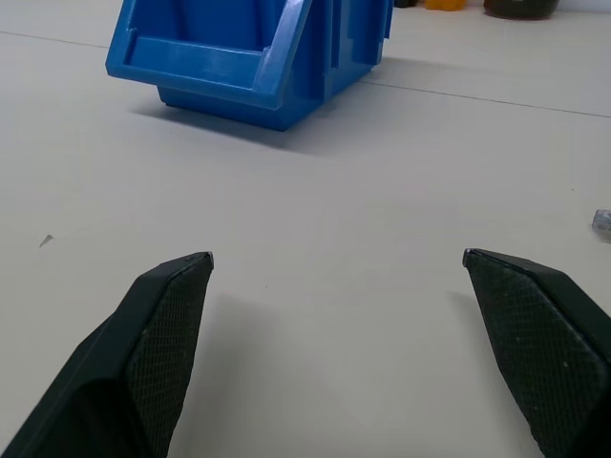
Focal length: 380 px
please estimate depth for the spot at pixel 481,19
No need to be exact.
47 cm

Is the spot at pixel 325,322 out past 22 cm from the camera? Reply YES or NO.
NO

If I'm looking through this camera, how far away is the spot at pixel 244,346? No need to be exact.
11 cm

